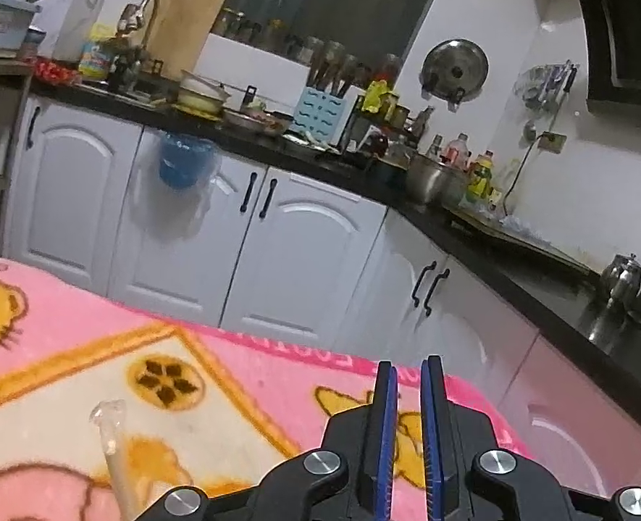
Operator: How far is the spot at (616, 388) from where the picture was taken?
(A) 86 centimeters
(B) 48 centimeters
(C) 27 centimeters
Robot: B
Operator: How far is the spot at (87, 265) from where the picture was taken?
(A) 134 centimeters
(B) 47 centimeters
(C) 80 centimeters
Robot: A
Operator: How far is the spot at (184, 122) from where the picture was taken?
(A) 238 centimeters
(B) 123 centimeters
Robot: B
